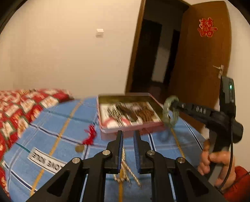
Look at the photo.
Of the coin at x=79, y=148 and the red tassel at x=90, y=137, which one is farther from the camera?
The red tassel.

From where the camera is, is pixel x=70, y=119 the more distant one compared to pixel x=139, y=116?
Nope.

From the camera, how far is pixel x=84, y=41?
101.0 cm.

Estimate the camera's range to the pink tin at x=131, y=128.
22.1 cm.

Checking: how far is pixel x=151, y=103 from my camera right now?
37.1 cm.

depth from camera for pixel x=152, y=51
262.0 cm.

